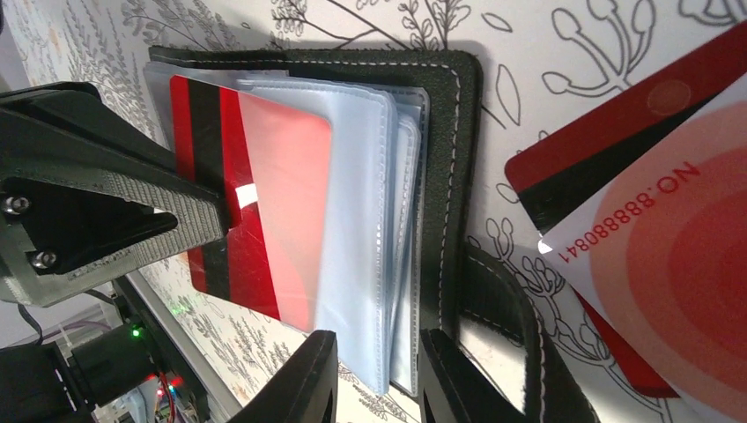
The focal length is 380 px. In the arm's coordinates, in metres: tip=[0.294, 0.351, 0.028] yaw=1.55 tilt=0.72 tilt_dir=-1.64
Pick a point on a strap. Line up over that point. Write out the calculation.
Strap: at (493, 299)
Going straight down, the gripper lands at: (414, 323)
Offset right in the image ~ 0.020 m
Offset up in the image ~ 0.015 m
Image right, in the arm's axes = (cos(yaw), sin(yaw)) = (cos(1.55), sin(1.55)) = (0.021, 1.000)
Image up, in the arm's axes = (-sin(yaw), cos(yaw)) = (-1.000, 0.021)
Move = offset right * image right + offset up * image up = 0.020 * (0.021, 1.000) + 0.015 * (-1.000, 0.021) = (-0.015, 0.020) m
New position = tip + move = (0.294, 0.351) + (-0.015, 0.020) = (0.279, 0.371) m
Distance to move = sqrt((-0.015)**2 + 0.020**2) = 0.025 m
Already lined up (within 0.02 m)? 0.025 >= 0.02, so no
